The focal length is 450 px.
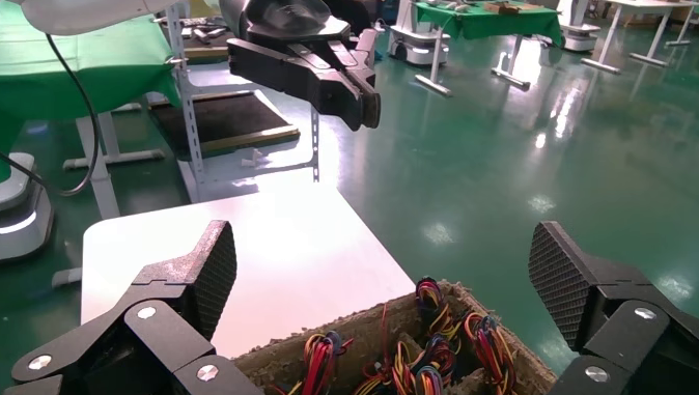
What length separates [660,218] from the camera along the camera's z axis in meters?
2.181

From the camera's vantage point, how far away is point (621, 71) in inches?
161.37

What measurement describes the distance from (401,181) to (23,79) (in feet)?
5.440

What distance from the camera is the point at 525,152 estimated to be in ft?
8.823

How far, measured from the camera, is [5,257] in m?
1.710

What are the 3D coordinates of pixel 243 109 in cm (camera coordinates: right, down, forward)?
(-44.9, -37.2, 192.3)

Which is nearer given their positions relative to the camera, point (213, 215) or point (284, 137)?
point (213, 215)

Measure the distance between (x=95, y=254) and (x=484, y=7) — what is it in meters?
3.222

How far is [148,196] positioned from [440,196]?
1.413m

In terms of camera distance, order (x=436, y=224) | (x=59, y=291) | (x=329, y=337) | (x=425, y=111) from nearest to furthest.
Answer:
(x=329, y=337)
(x=59, y=291)
(x=436, y=224)
(x=425, y=111)

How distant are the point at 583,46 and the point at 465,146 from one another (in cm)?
284.2

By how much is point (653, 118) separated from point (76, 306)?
11.973 feet

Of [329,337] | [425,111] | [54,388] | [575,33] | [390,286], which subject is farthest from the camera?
[575,33]

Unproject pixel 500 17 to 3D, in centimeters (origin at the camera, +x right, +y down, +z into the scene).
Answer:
(107.5, -128.5, 322.6)

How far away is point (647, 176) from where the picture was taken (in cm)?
251.0

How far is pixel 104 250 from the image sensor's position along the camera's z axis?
89.6 cm

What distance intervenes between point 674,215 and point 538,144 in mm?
836

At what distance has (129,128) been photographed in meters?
2.777

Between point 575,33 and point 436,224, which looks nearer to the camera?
point 436,224

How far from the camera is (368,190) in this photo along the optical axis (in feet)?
7.571

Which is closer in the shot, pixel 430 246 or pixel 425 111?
pixel 430 246

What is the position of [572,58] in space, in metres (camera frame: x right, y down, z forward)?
(2.180, -1.356, 4.400)

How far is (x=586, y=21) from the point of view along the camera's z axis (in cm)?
475.1
